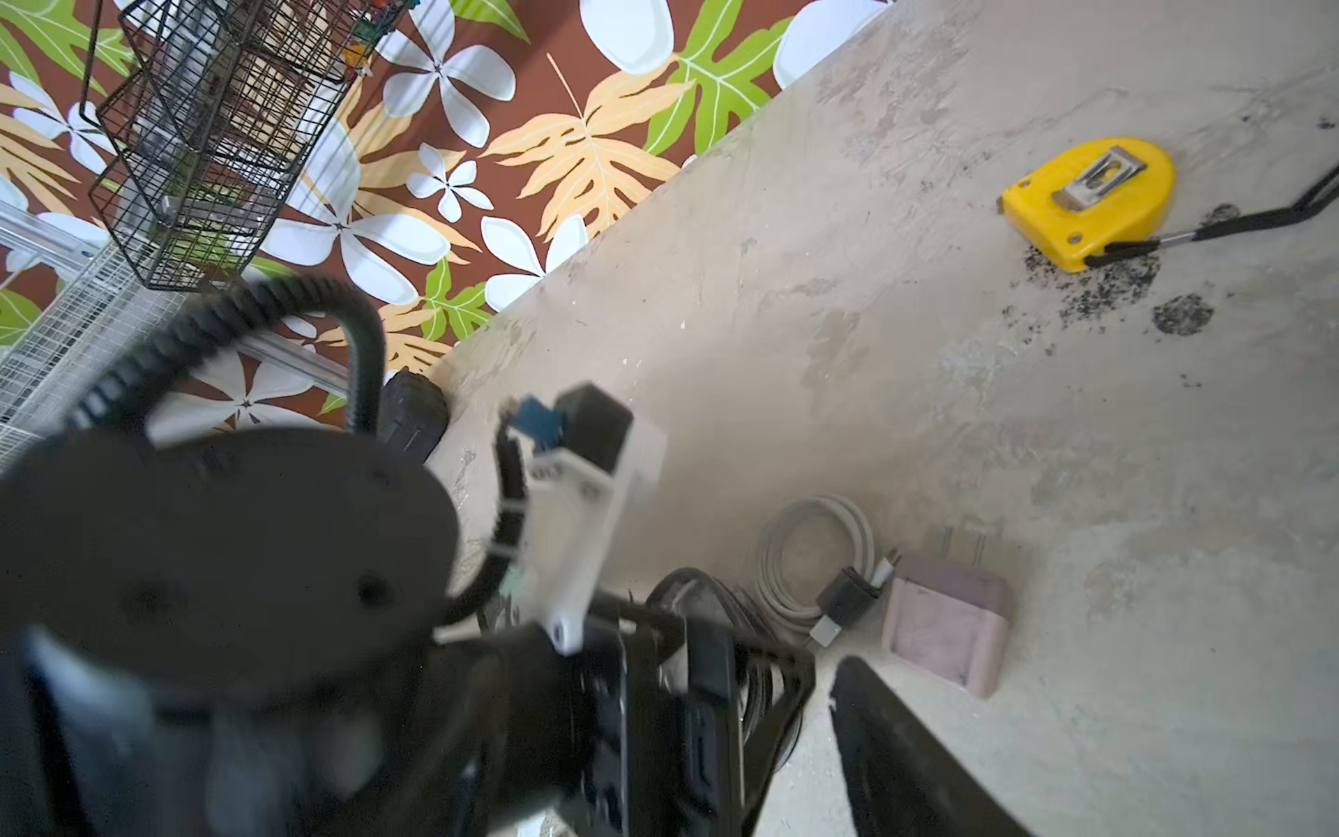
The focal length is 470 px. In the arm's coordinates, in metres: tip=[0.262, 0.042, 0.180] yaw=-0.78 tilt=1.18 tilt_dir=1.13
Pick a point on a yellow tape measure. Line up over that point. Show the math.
Yellow tape measure: at (1095, 199)
Spot straight below the gripper: (916, 726)
Offset right in the image ≈ 0.143 m
Offset up in the image ≈ 0.197 m
Image right, in the arm's axes = (cos(yaw), sin(yaw)) = (cos(-0.78), sin(-0.78)) = (0.711, -0.703)
Image up, in the arm's axes = (-sin(yaw), cos(yaw)) = (0.703, 0.711)
Move = offset right × image right + offset up × image up = 0.143 × (0.711, -0.703) + 0.197 × (0.703, 0.711) = (0.240, 0.040) m
Target = tip + move = (0.262, 0.042) + (0.240, 0.040) = (0.502, 0.082) m
Length of the move = √(0.240² + 0.040²) = 0.243 m
Lined up to begin with (within 0.02 m)? 0.243 ≥ 0.02, so no
